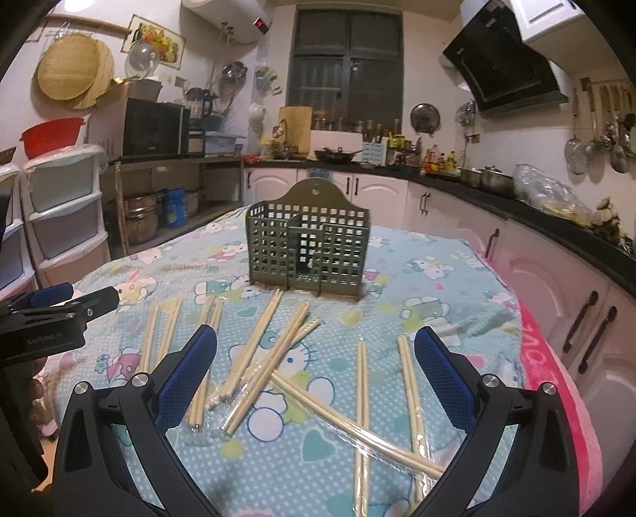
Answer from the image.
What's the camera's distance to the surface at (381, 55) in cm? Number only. 174.6
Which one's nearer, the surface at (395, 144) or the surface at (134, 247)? surface at (134, 247)
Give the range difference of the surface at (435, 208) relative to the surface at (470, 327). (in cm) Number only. 83.4
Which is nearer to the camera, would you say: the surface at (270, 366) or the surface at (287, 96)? surface at (270, 366)
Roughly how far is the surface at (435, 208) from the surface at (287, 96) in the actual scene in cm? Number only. 184.9
